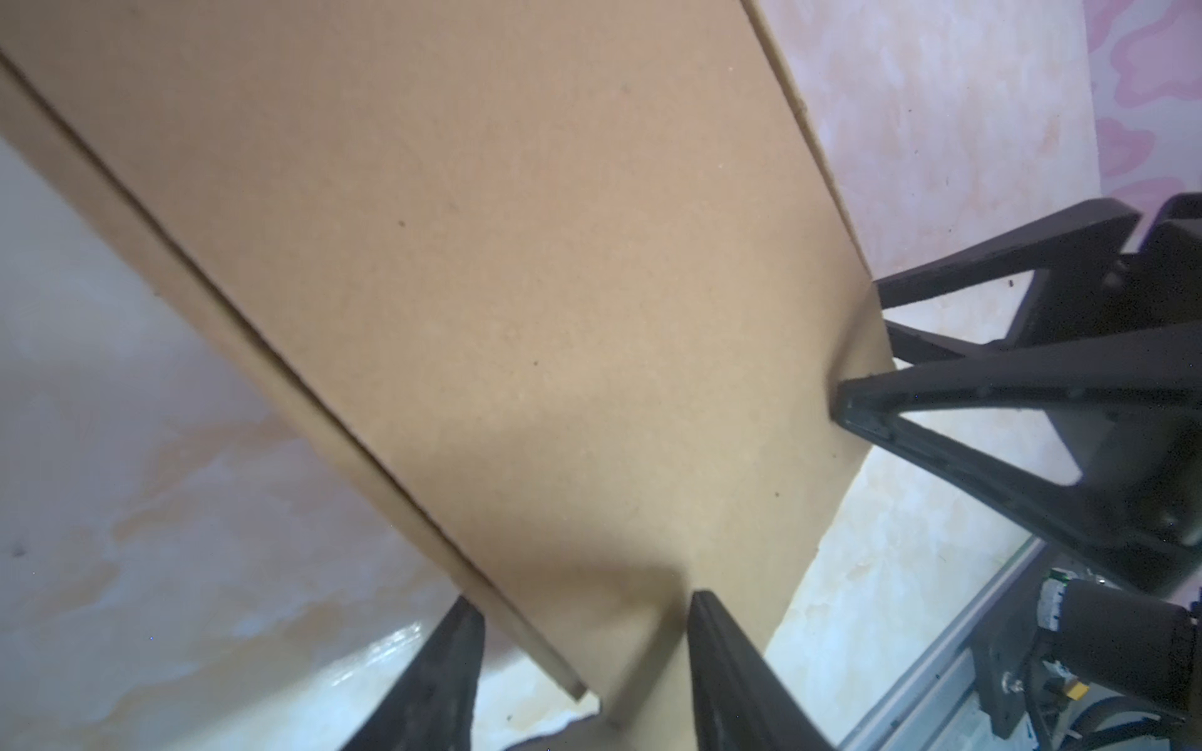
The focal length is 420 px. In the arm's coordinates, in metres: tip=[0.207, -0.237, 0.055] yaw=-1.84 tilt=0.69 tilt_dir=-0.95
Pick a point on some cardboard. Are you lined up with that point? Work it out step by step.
Cardboard: pixel (490, 223)
Going straight down, the gripper lands at: (582, 618)
Gap right in the picture ≈ -0.024 m
Gap up in the picture ≈ 0.076 m
Picture right, in the arm's axes = (cos(yaw), sin(yaw)) = (cos(-1.84), sin(-1.84)) = (-0.266, -0.964)
Picture up, in the arm's axes = (-sin(yaw), cos(yaw)) = (0.964, -0.266)
Move = gap right · picture right + gap up · picture up = -0.024 · (-0.266, -0.964) + 0.076 · (0.964, -0.266) = (0.080, 0.003) m
Goal = tip + move = (0.207, -0.237) + (0.080, 0.003) = (0.287, -0.234) m
Distance to move = √(0.080² + 0.003²) = 0.080 m
Lined up (within 0.02 m)? 0.080 ≥ 0.02, so no
